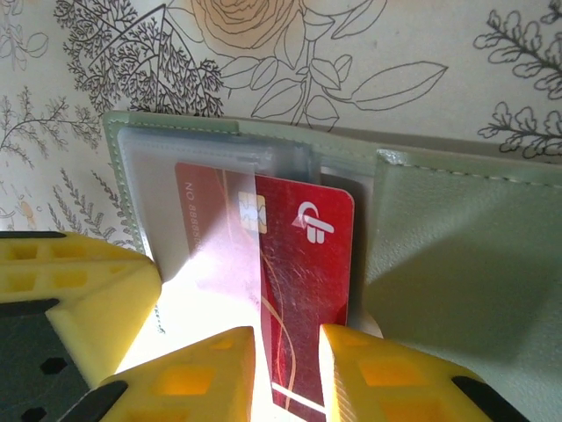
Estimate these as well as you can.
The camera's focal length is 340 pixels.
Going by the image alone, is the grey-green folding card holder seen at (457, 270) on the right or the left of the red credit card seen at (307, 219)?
right
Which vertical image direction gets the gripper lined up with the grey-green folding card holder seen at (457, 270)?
up
